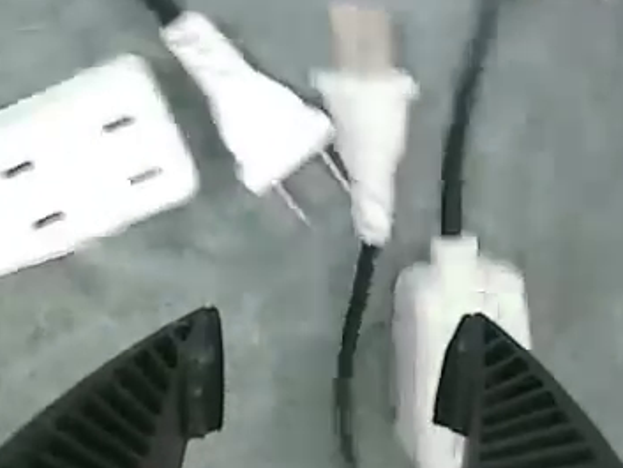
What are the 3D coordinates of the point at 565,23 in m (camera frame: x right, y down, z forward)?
(0.064, -0.053, 0.205)

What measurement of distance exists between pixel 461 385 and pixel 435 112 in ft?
0.33

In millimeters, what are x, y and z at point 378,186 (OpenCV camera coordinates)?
(16, -12, 198)

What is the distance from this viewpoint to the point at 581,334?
239 mm

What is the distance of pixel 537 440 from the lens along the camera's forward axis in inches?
4.03

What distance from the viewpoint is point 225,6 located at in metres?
0.18

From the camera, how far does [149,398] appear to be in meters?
0.11

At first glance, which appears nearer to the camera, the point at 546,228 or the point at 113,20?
the point at 113,20

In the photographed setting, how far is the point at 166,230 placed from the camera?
19.3 centimetres

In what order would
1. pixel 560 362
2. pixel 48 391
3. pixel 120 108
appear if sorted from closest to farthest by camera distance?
pixel 120 108
pixel 48 391
pixel 560 362

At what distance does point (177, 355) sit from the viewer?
119 mm

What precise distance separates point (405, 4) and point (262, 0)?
35 millimetres

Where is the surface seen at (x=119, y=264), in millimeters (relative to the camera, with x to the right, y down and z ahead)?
(-47, 7, 192)

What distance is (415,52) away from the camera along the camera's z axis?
196mm

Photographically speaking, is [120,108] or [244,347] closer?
[120,108]

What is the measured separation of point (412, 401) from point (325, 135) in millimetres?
76

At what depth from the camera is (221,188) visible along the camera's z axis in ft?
0.63

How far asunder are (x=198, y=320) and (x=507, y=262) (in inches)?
4.72

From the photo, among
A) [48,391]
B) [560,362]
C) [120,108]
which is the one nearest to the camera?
[120,108]

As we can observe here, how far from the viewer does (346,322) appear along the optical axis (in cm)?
21.6

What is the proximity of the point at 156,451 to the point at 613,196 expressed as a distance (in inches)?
6.48

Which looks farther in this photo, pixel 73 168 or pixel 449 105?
pixel 449 105

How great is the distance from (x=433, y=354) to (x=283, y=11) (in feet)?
0.30
